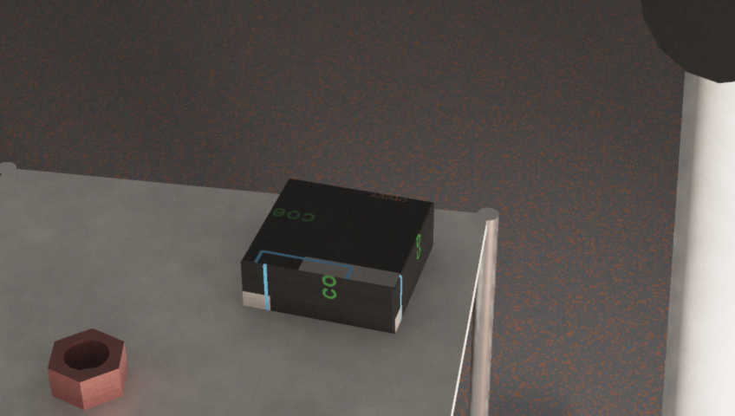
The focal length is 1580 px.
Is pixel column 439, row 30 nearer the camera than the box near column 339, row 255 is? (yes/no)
no
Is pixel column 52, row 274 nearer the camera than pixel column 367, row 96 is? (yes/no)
yes
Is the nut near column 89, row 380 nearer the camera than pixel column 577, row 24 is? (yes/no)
yes
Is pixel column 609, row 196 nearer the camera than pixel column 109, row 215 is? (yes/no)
no
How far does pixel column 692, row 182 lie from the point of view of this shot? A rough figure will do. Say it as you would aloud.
eight hundred sixty-two millimetres
